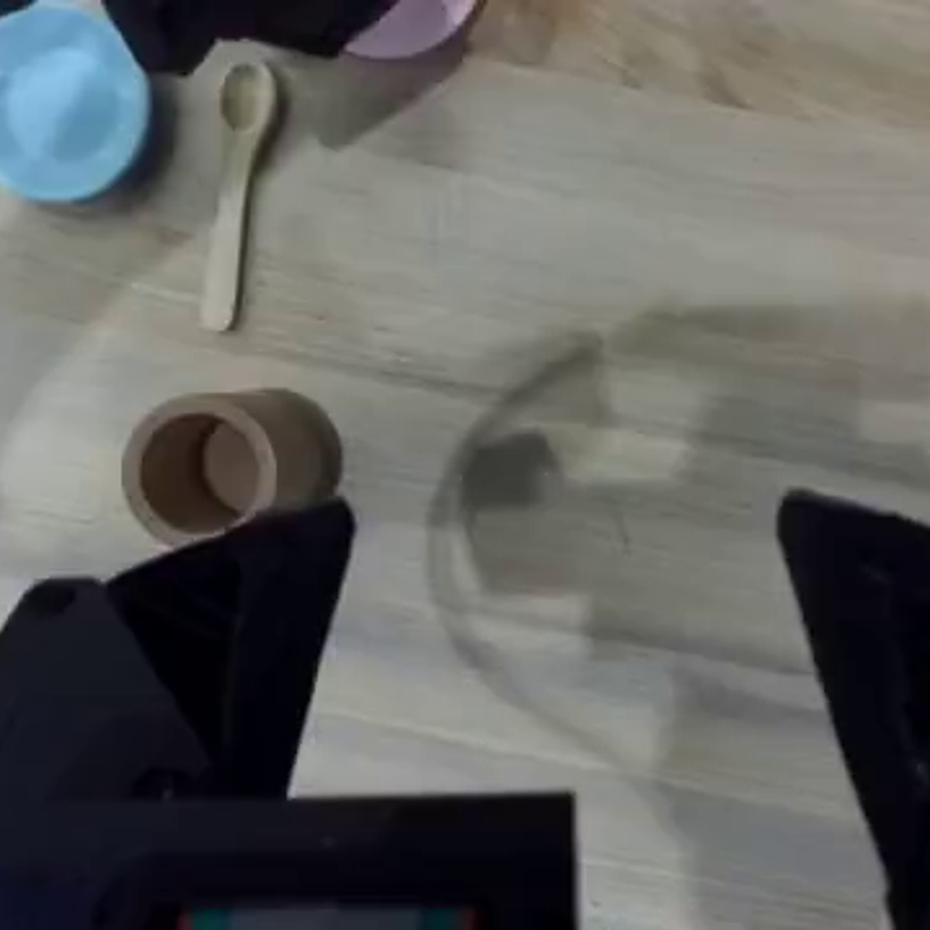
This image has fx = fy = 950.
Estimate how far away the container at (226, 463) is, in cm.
36.0
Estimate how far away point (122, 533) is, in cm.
40.4
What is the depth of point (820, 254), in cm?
38.2
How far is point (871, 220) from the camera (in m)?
0.38
